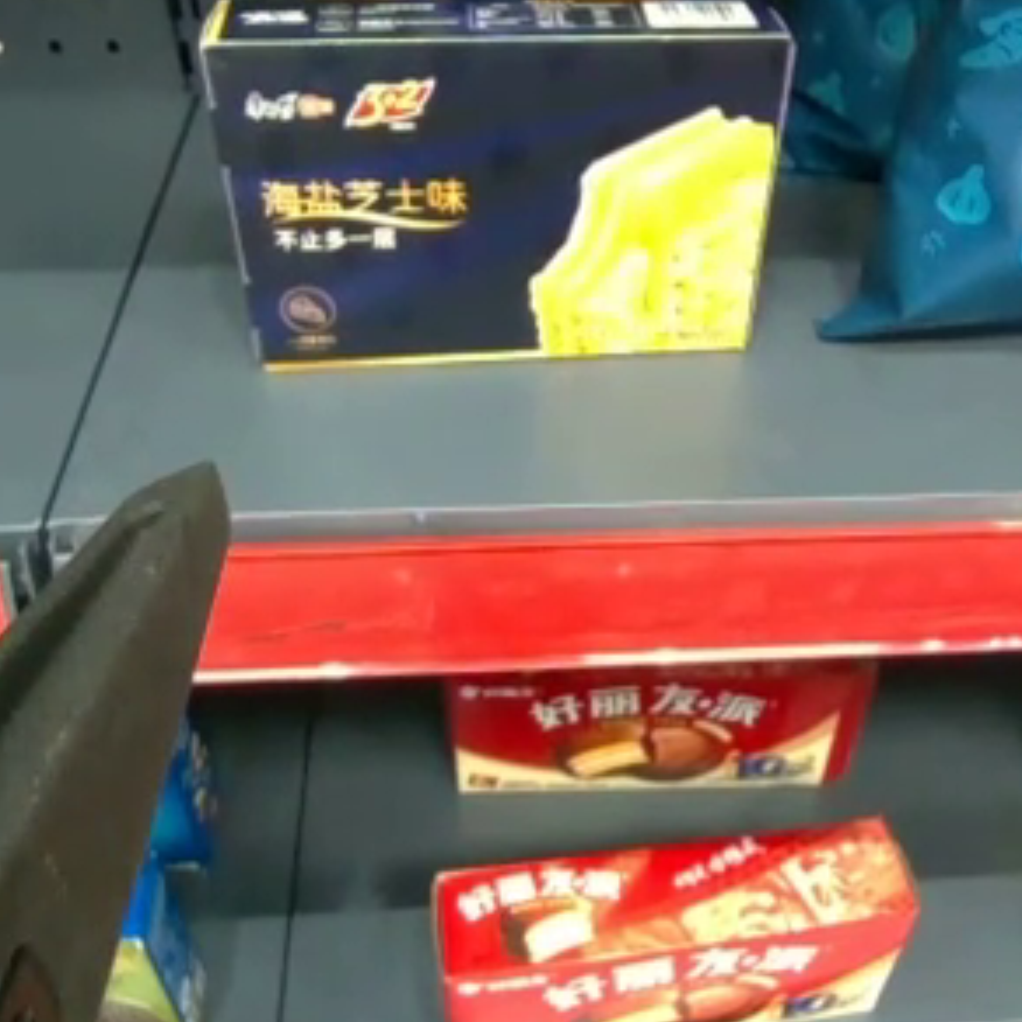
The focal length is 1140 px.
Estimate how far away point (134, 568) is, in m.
0.106
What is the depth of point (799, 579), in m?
0.337
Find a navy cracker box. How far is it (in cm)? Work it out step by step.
Location: (502, 155)
Opposite edges: (225, 183), (771, 183)
Size in the image = 771 - 225 = 546 px
Real size ≈ 16.4 cm
Depth = focal length · real size / size in the image = 1140 · 16.4 / 546 = 34.2 cm
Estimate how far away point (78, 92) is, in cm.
51.5
